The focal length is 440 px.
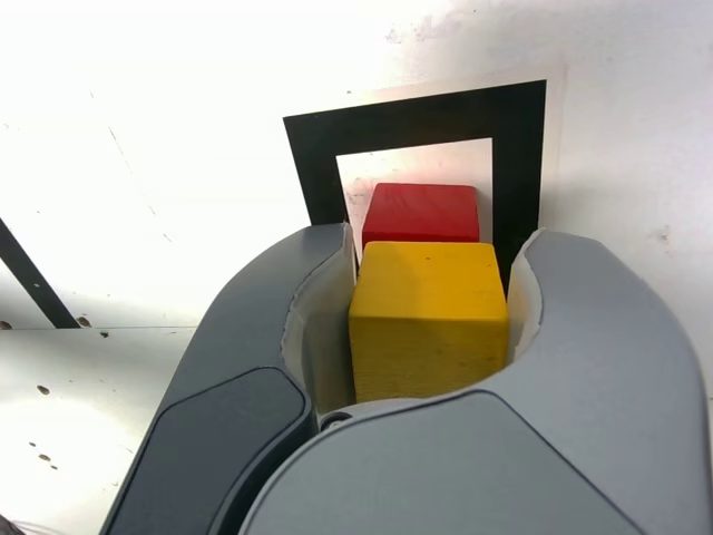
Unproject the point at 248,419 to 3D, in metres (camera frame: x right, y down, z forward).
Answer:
(-0.016, 0.023, 0.067)

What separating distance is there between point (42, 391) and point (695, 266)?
1.368ft

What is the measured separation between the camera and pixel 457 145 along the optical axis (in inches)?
6.58

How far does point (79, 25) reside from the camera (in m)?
0.164

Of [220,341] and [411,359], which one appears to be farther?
[411,359]

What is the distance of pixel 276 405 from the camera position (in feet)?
0.226

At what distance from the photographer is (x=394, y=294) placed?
4.40 inches

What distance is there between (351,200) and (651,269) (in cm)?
13.1

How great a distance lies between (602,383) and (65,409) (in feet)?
1.283

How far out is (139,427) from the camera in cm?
33.3

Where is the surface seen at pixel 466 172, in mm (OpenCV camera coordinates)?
(45, -38, 173)

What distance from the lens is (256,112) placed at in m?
0.173

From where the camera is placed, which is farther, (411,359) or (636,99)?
(636,99)

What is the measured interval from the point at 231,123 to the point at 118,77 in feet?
0.158

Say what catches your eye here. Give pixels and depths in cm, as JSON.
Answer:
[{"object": "red cube", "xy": [421, 212], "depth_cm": 16.0}]

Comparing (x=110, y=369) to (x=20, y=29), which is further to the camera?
(x=110, y=369)

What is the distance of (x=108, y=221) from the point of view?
21.8 centimetres

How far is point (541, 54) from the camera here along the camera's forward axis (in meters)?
0.145
